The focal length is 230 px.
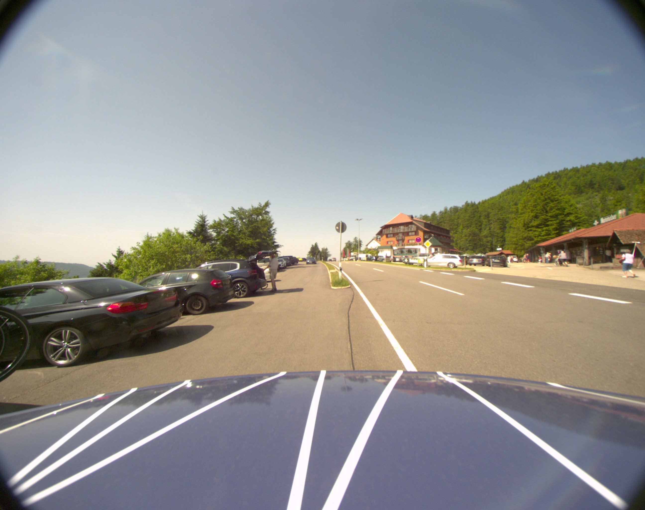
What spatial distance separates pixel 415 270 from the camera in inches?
774

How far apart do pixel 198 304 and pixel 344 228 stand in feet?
25.4

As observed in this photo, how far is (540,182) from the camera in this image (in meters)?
58.0

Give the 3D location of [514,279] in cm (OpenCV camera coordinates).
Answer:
(1067, 122, 1266)

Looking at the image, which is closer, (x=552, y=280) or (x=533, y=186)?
(x=552, y=280)

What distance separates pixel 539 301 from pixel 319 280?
1153 centimetres

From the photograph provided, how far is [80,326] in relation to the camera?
3524 mm

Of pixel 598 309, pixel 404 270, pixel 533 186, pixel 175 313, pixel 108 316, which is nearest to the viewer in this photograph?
pixel 108 316

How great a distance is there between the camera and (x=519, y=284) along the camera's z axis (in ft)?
35.2

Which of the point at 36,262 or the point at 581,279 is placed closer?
the point at 581,279

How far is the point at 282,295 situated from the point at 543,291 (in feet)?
34.0

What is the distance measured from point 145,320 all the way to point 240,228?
2682 centimetres

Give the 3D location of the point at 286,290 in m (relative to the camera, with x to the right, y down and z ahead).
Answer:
(-1.96, 1.73, 11.93)

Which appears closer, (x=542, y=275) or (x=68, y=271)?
(x=542, y=275)

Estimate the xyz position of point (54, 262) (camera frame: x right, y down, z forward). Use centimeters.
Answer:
(-3003, 60, 2528)

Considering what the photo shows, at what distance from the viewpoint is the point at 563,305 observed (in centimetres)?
651

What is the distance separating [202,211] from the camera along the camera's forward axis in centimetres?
2868

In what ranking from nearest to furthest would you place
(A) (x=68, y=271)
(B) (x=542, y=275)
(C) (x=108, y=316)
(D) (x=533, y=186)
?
(C) (x=108, y=316) < (B) (x=542, y=275) < (A) (x=68, y=271) < (D) (x=533, y=186)

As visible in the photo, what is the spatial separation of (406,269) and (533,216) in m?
60.9

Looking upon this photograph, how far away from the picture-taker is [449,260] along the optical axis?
23.8 meters

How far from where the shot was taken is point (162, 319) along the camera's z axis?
4416 mm

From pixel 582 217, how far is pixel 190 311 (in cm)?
8182

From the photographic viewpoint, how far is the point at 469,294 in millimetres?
8435
